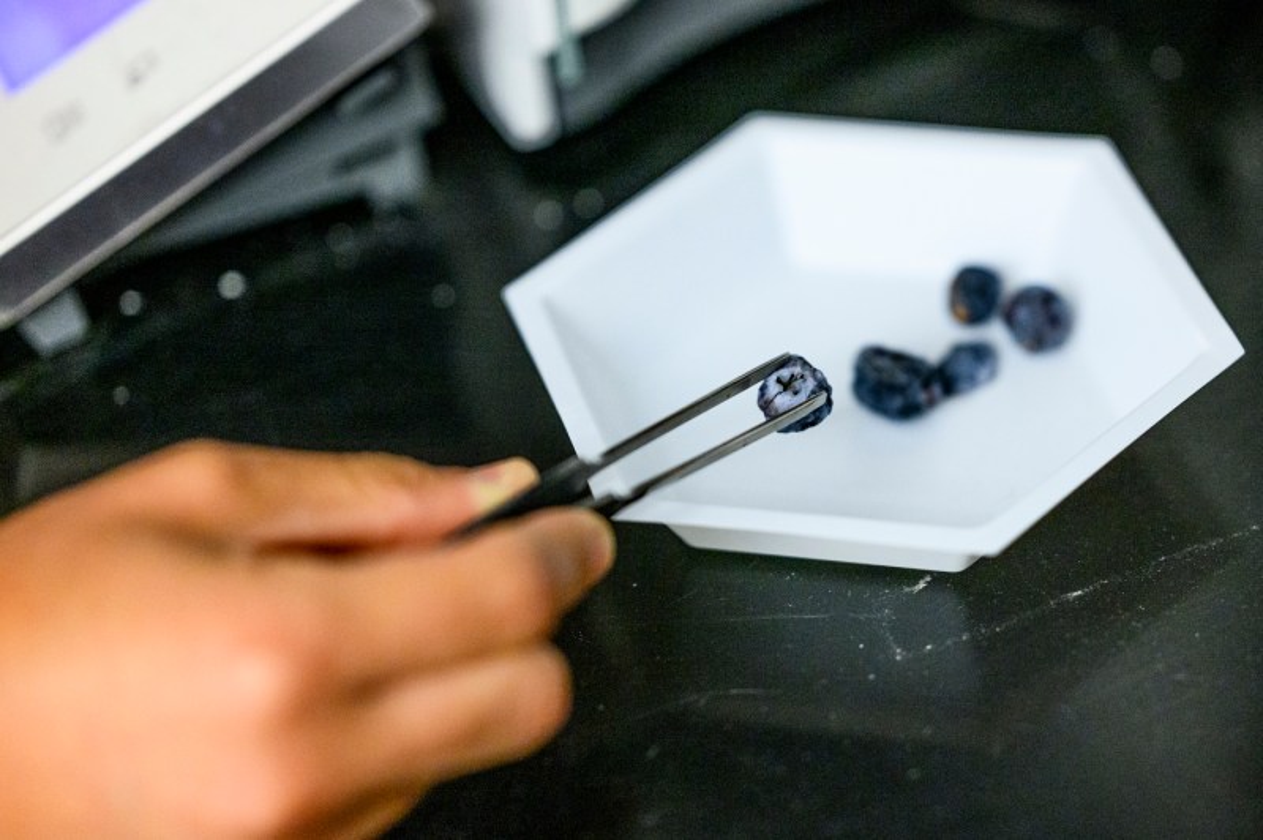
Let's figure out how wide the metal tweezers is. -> 0.009 meters.
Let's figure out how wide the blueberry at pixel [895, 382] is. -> 0.012 meters.
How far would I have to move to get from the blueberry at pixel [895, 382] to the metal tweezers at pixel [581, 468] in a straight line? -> 0.082 meters.
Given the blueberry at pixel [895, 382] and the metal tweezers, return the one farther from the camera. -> The blueberry.
